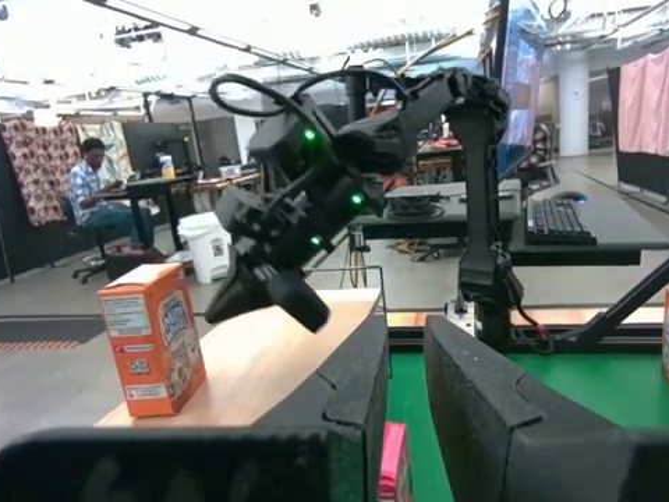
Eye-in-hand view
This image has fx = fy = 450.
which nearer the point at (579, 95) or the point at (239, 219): The point at (239, 219).
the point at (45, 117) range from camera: 5.3 meters.
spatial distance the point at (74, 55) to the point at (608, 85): 6.0 meters.
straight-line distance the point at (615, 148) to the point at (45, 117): 6.6 meters.
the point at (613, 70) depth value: 4.7 meters.
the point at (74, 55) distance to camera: 5.3 meters.
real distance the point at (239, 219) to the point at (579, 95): 5.3 meters.
